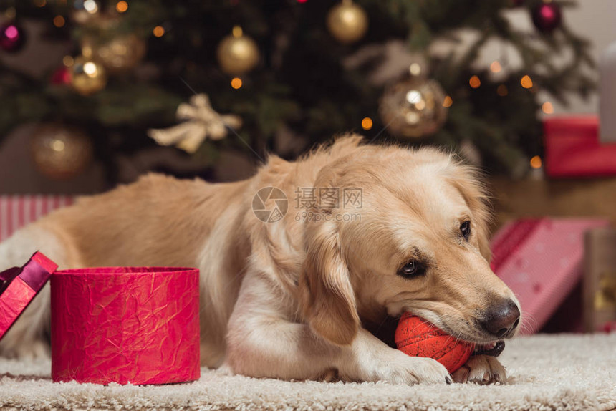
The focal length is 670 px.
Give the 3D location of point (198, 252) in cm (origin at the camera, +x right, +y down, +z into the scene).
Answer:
(-30, 13, 184)

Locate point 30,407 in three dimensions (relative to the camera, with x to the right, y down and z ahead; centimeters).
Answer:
(-48, 35, 117)

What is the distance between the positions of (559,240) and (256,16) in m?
1.72

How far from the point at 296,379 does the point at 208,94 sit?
6.10 feet

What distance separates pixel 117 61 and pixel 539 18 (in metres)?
1.91

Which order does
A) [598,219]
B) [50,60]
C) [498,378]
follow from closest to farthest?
[498,378] → [598,219] → [50,60]

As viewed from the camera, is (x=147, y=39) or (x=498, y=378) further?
(x=147, y=39)

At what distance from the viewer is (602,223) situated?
10.6ft

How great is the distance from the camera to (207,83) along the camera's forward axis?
10.1 feet

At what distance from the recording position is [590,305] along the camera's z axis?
8.86 feet

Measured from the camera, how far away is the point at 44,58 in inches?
184

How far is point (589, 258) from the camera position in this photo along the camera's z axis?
2732 mm

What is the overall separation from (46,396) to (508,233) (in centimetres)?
246

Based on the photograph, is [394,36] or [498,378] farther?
[394,36]

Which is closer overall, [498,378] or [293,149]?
[498,378]

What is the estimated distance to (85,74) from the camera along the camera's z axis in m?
2.88

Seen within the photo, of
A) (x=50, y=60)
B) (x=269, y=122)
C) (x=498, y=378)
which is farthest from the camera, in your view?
(x=50, y=60)

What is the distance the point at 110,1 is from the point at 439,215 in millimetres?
2265

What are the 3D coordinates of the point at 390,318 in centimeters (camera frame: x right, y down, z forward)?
(18, 25, 145)

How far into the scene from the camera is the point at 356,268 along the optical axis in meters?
1.38

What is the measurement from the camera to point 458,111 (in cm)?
307

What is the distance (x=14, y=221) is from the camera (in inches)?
125

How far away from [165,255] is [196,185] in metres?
0.29
